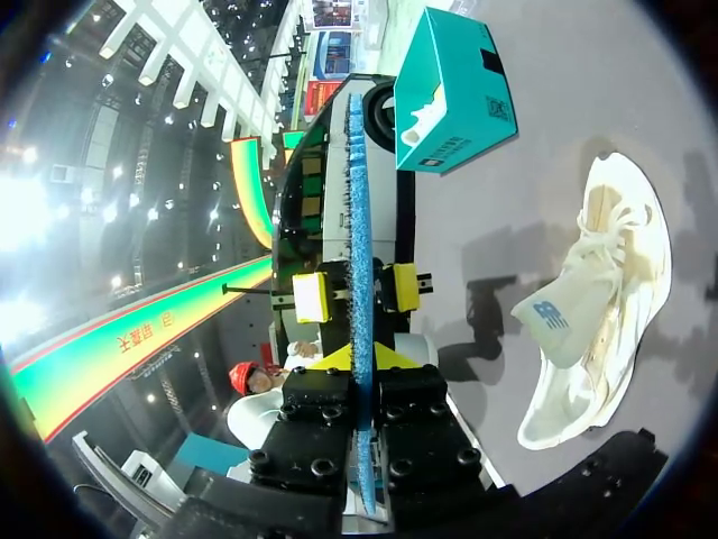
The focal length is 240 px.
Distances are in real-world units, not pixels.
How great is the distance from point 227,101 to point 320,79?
2.633 m

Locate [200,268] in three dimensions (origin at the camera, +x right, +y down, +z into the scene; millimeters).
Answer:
(-4035, 259, 4861)

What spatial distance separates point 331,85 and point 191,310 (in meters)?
6.675

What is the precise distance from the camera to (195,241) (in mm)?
4669

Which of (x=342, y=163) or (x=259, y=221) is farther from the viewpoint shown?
(x=259, y=221)

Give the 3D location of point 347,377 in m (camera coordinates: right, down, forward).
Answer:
(-0.006, 0.045, 0.082)

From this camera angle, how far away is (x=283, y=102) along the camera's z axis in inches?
225.38

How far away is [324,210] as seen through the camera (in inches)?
99.87

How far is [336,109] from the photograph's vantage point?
2.494 meters

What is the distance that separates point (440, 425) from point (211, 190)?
6.583 metres

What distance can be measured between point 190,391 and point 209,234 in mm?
3954

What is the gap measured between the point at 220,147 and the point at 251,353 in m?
5.741

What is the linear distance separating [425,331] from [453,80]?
75.8 centimetres

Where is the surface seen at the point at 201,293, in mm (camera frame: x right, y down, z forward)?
(-4012, 868, 4835)

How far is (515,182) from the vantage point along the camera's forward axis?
329mm

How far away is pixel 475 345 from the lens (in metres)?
0.459

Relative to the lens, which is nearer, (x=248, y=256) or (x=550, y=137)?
(x=550, y=137)

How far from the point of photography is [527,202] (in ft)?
0.994

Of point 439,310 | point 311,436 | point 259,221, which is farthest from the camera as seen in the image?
point 259,221

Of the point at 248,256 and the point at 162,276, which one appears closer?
the point at 162,276

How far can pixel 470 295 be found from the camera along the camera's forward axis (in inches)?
19.71

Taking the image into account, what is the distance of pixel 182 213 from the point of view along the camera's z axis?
4156 mm

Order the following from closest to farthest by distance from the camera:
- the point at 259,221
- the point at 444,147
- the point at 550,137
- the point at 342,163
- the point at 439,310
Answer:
the point at 550,137, the point at 444,147, the point at 439,310, the point at 342,163, the point at 259,221
